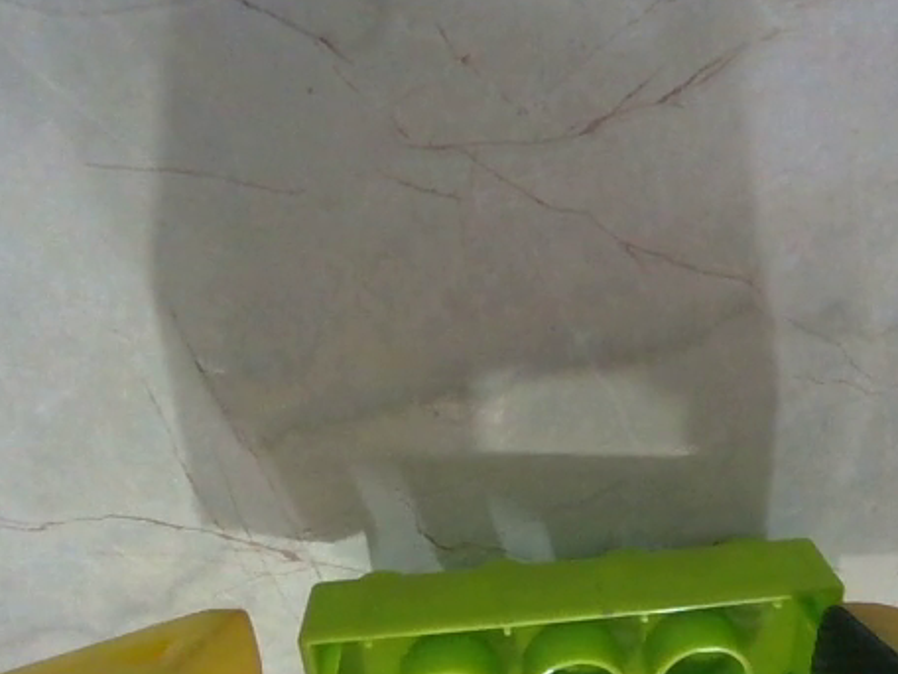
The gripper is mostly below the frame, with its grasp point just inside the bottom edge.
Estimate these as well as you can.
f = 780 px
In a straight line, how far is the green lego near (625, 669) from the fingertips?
Roughly 0.5 inches.
